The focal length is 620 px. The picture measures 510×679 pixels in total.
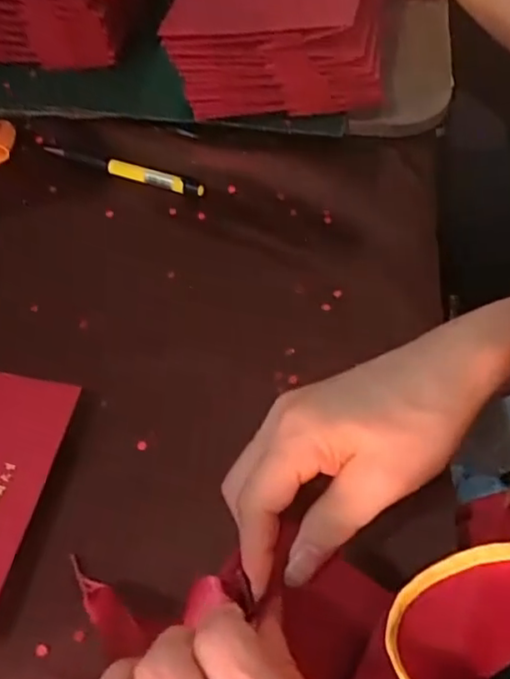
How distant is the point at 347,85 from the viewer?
43.3 cm

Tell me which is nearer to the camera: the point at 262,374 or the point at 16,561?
the point at 16,561

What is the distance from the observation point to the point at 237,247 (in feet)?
1.37

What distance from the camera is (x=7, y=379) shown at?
1.184 ft

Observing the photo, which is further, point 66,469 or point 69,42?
point 69,42

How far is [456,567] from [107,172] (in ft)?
1.20

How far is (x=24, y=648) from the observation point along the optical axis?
303 mm

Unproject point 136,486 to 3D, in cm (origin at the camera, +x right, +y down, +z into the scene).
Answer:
(-6.7, 8.2, 34.7)

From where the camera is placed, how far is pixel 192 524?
0.34m

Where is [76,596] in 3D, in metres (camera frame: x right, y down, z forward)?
(-0.091, 0.130, 0.314)

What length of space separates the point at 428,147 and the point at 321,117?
8.6 centimetres

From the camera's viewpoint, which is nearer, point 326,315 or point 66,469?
point 66,469

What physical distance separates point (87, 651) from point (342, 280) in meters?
0.26

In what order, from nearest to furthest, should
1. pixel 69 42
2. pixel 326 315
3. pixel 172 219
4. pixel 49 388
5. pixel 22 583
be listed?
pixel 22 583
pixel 49 388
pixel 326 315
pixel 172 219
pixel 69 42

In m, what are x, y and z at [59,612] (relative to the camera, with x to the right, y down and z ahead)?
(-0.098, 0.138, 0.311)

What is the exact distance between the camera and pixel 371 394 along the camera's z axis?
24.3cm

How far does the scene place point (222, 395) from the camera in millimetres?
370

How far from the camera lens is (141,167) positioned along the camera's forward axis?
452 millimetres

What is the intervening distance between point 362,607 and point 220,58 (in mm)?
360

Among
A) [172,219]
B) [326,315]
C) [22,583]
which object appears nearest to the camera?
[22,583]

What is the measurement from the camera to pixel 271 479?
0.23 meters

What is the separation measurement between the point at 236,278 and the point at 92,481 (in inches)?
6.09

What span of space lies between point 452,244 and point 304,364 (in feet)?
1.53
